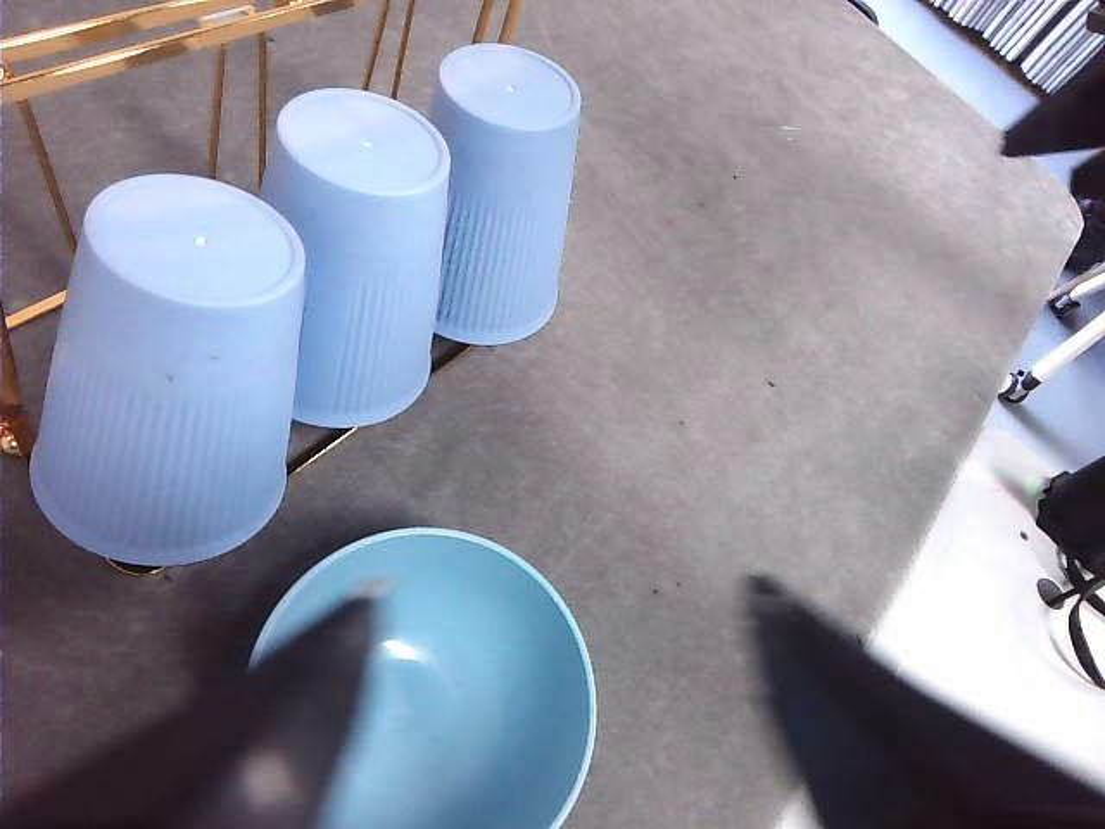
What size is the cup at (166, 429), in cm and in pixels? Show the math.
Physical size ≈ 12.7 cm
Edge pixels: (139, 563), (217, 182)
Size in pixels = √((217 - 139)² + (563 - 182)²) = 389 px
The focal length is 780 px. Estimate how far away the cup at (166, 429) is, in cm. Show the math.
Distance = focal length × physical size / size in pixels = 780 × 12.7 / 389 = 25.5 cm
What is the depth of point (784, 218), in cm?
59.6
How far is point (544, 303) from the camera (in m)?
0.37
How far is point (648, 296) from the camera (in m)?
0.50
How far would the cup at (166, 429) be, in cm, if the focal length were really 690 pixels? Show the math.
Distance = focal length × physical size / size in pixels = 690 × 12.7 / 389 = 22.5 cm
